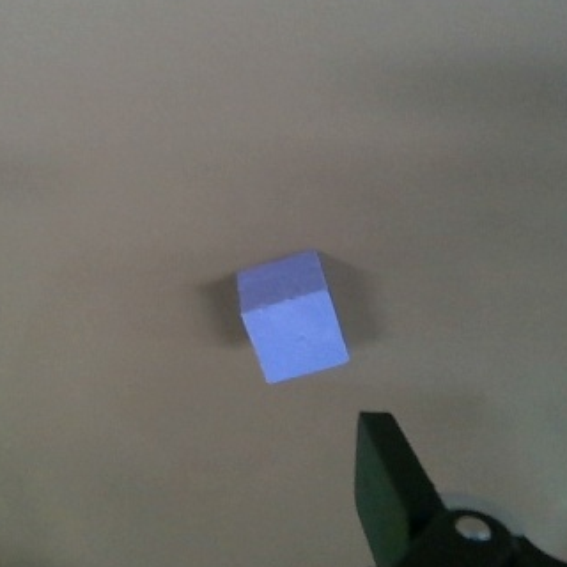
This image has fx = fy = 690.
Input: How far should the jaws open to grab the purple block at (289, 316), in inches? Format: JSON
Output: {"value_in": 2.3}
